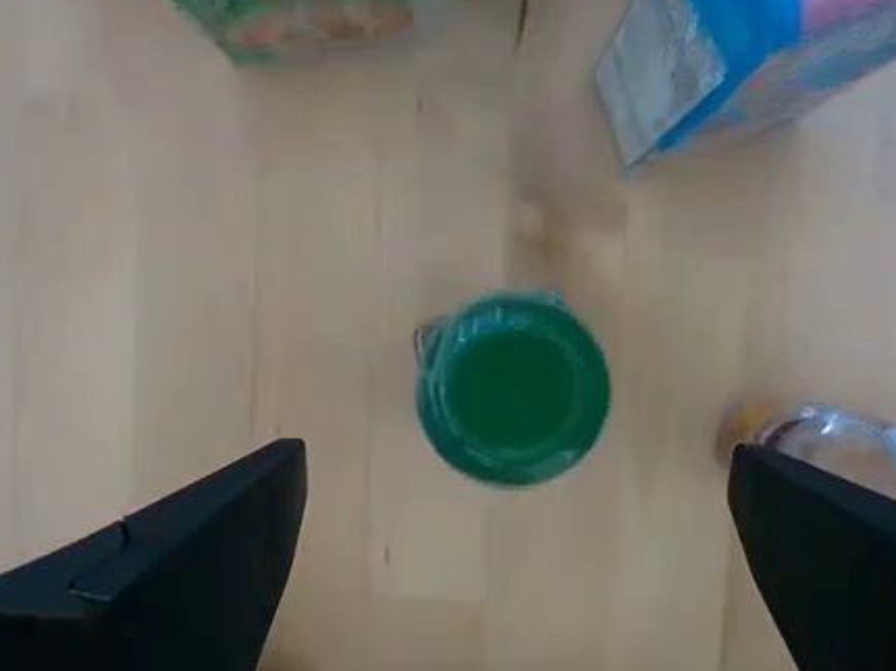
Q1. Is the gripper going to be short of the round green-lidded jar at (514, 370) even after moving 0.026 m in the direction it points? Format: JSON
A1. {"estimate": true}

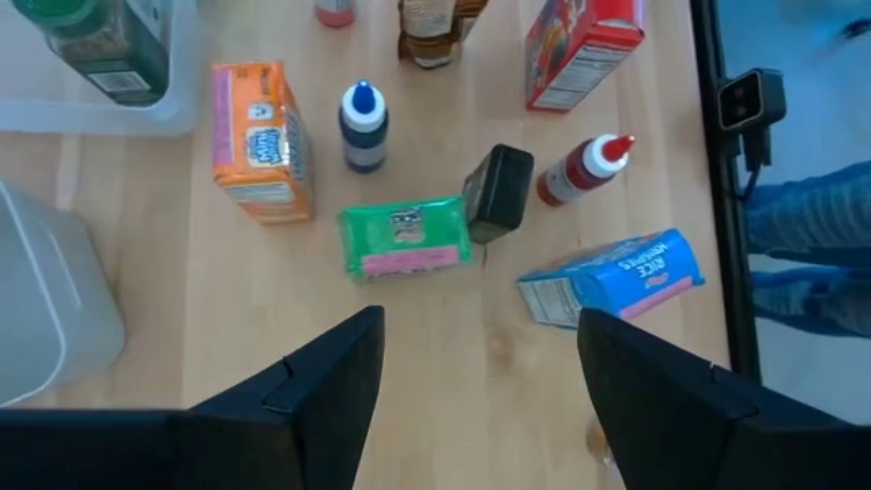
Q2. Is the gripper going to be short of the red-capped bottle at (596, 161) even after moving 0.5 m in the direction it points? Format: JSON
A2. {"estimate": false}

